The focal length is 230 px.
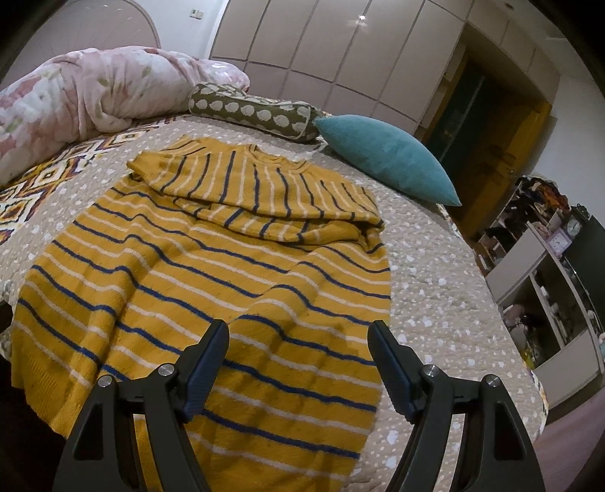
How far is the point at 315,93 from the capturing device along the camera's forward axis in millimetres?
1717

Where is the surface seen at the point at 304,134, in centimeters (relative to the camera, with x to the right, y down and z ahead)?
(1.7, -33.8, 56.1)

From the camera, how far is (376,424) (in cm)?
16.0

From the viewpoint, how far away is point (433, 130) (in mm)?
2278

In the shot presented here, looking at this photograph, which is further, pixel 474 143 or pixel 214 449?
pixel 474 143

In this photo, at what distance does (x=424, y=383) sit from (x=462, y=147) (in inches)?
139.26

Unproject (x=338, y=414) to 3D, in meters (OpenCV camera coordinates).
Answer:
(0.031, 0.118, 0.147)

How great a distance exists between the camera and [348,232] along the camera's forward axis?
297mm

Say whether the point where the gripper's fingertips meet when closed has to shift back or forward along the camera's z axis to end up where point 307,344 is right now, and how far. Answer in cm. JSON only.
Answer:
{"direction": "forward", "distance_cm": 5.4}

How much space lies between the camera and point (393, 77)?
4.751ft

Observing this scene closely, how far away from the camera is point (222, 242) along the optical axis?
243 millimetres

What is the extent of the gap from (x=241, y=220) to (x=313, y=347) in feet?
0.54

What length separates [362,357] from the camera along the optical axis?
19.1 centimetres

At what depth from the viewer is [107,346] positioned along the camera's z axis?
117mm

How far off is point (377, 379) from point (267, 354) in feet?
0.33

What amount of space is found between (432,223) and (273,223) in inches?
15.26

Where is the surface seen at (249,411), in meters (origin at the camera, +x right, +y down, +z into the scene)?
(-0.032, 0.099, 0.127)

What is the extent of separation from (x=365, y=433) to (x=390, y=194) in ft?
1.58

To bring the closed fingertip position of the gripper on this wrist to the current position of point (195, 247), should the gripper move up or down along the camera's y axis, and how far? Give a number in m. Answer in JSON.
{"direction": "up", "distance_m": 0.050}

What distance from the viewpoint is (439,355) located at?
0.740 feet

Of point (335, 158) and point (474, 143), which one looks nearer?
point (335, 158)

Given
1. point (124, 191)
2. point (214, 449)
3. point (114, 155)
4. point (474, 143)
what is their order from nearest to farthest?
point (214, 449) → point (124, 191) → point (114, 155) → point (474, 143)

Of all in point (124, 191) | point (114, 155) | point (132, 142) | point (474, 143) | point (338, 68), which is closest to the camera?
point (124, 191)

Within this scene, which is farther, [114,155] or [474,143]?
[474,143]

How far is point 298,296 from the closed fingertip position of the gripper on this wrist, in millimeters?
73

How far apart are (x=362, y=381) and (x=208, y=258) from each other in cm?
18.4

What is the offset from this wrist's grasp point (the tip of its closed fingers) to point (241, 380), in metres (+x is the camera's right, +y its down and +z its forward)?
(-0.039, 0.043, 0.006)
